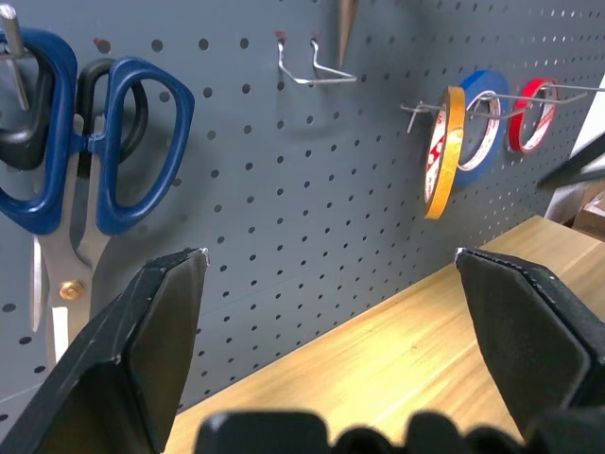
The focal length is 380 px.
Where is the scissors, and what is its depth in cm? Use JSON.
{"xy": [44, 217], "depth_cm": 15.1}
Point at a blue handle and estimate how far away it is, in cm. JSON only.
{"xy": [116, 218], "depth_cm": 16.5}
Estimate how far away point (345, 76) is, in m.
0.252
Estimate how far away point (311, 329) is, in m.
0.373
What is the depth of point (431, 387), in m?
0.339
